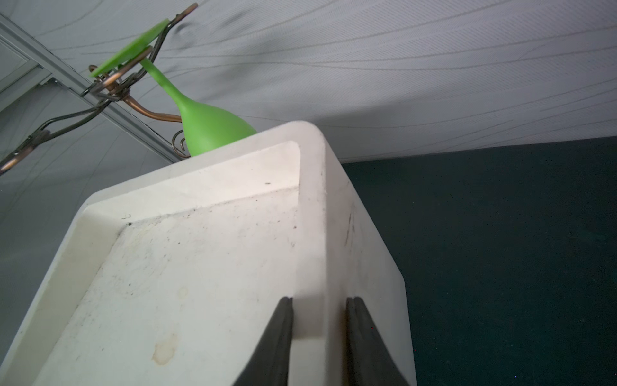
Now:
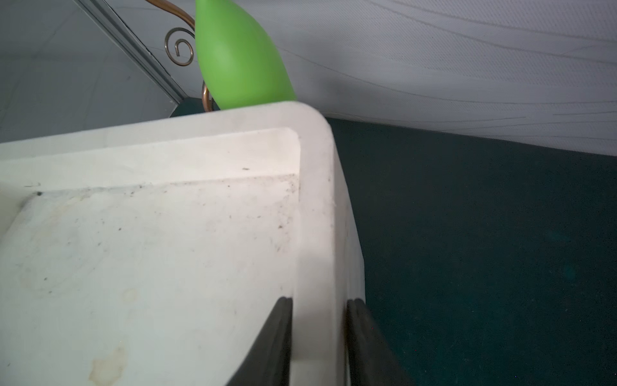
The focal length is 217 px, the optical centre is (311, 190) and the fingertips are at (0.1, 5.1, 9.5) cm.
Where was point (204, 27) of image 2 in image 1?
[189, 127]
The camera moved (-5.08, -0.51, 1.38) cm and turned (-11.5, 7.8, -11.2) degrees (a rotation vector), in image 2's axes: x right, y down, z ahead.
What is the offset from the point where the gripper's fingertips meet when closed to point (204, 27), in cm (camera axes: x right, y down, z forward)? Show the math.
Same point in image 1: (189, 127)
Lens distortion: small
Without the rotation = (189, 127) rotated by (11.5, -7.8, 11.2) degrees = (154, 36)
Parallax in x = 154 - 204 = -50 px
Pixels from centre = 154 - 311 = -157 px
Depth = (focal length * move right - pixels from centre * move ahead) / parallax = (217 * (-5.08) - (-157) * 1.38) / (-50) = (-1102.36 - (-216.66)) / (-50) = -885.7 / (-50) = 17.7 cm
Right of the camera: about -8.8 cm
Down from the camera: about -12.4 cm
From the fingertips = (right, down, depth) - fingertips = (-8.8, -12.4, 17.7) - (0.1, 5.1, 9.5) = (-8.9, -17.5, 8.2) cm
Between the fingers? no
